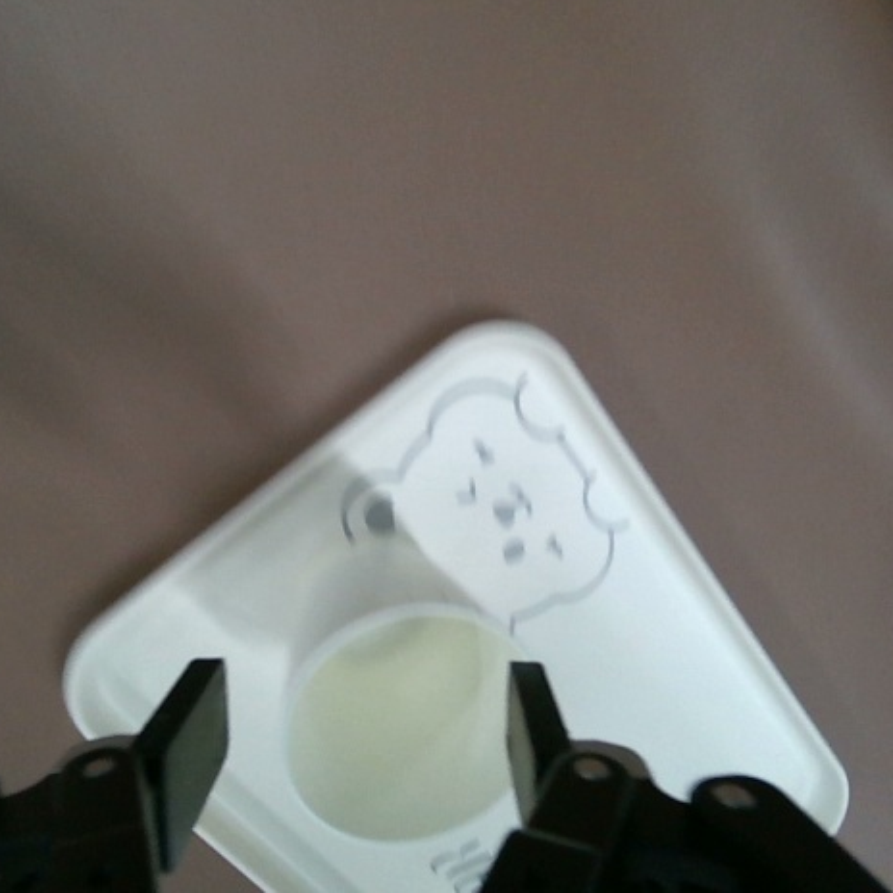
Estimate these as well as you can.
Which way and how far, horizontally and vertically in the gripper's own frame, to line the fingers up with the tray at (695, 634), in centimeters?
right by 13.1 centimeters; down by 3.4 centimeters
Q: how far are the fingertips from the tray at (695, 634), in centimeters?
20.1 centimeters
